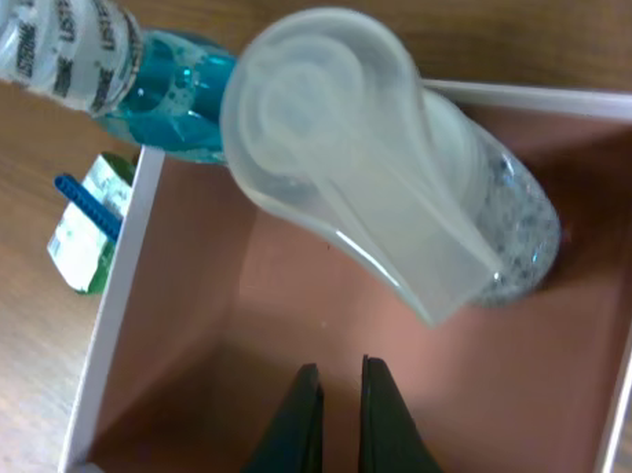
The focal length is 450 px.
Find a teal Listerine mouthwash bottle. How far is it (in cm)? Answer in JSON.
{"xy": [47, 37], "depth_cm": 10.4}
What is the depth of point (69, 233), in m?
0.32
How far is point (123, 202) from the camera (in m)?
0.30
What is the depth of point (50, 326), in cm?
36.0
